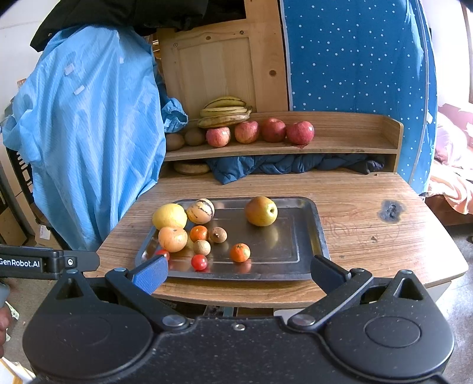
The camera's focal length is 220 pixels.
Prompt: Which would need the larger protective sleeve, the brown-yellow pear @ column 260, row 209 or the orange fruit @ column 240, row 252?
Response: The brown-yellow pear

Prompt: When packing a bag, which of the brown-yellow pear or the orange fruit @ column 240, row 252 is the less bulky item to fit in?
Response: The orange fruit

